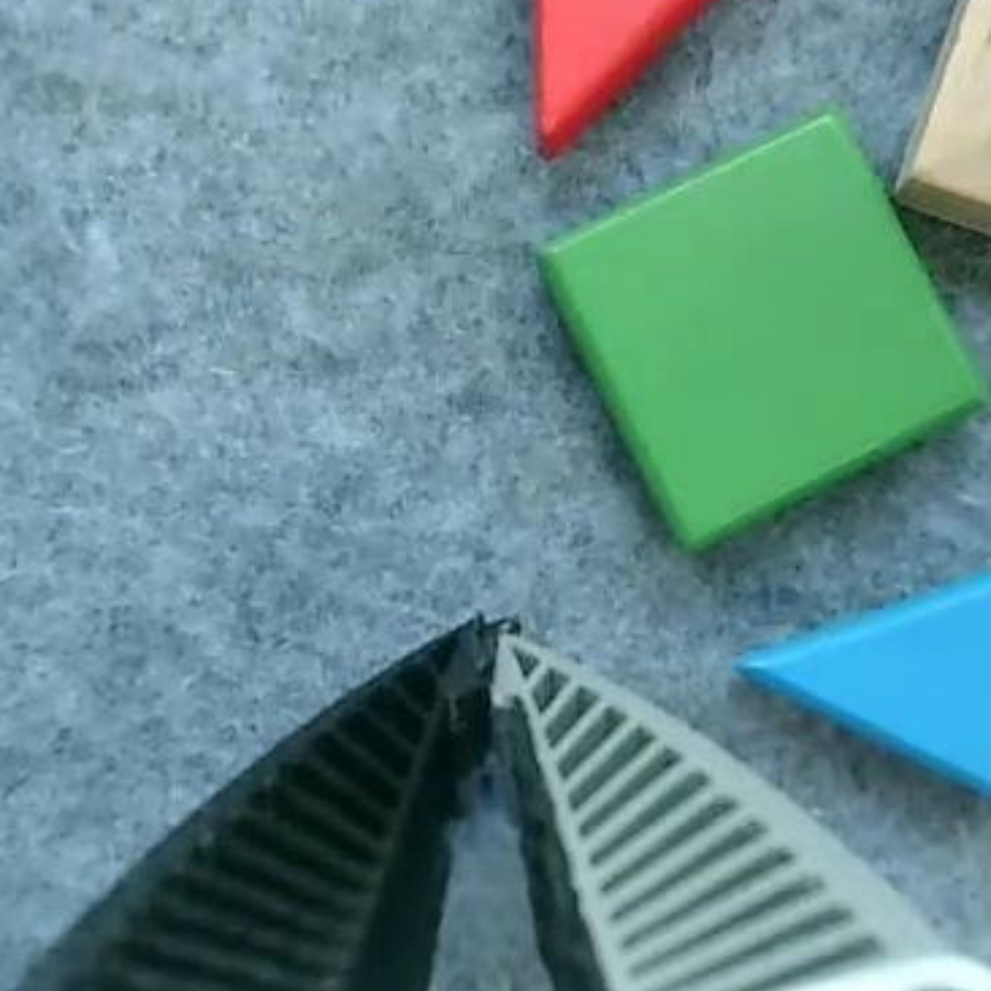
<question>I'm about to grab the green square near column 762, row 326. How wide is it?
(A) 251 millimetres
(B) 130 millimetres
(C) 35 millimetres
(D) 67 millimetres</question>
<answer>C</answer>
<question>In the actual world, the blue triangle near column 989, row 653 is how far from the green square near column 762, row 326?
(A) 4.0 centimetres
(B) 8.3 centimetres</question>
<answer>A</answer>
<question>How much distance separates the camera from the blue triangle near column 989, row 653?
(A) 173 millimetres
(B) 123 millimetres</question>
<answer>B</answer>
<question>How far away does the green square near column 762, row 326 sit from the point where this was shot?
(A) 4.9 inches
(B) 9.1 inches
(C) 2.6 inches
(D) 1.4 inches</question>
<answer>A</answer>
